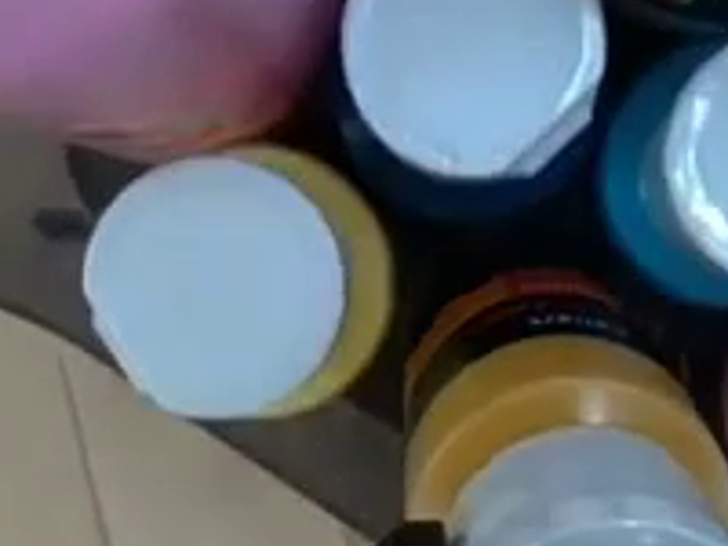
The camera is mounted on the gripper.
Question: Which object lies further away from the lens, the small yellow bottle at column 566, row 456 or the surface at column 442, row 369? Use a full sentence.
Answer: Out of the small yellow bottle at column 566, row 456 and the surface at column 442, row 369, the one further from the camera is the surface at column 442, row 369.

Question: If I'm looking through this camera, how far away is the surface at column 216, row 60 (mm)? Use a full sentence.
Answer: The surface at column 216, row 60 is at a depth of 109 millimetres.

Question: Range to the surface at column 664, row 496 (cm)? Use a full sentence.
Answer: Relative to the camera, the surface at column 664, row 496 sits at a depth of 9.5 centimetres.

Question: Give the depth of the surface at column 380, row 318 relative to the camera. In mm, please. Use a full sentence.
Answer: Measured from the camera, the surface at column 380, row 318 is 137 millimetres away.

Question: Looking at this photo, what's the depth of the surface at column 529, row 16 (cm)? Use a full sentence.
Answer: Measured from the camera, the surface at column 529, row 16 is 12.4 centimetres away.

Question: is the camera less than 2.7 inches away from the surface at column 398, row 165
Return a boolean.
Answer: false

